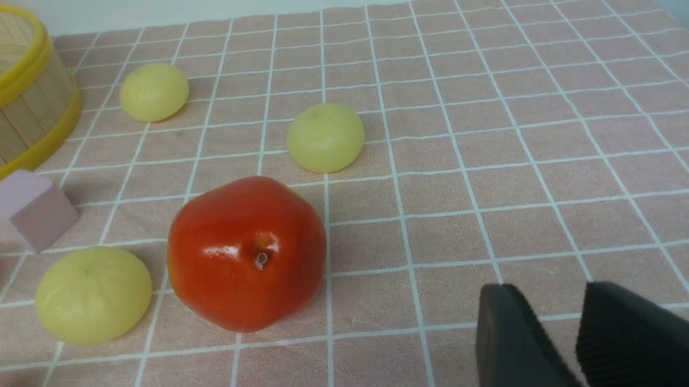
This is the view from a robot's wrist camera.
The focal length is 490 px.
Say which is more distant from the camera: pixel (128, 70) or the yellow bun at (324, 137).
That's pixel (128, 70).

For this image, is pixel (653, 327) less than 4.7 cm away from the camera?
No.

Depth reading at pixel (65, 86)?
About 40.1 cm.

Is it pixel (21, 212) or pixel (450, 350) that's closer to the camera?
Pixel (450, 350) is nearer the lens.

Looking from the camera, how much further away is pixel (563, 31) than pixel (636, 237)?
Just about 16.6 cm.

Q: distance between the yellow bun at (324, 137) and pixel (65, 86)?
Straight line: 23.8 cm.

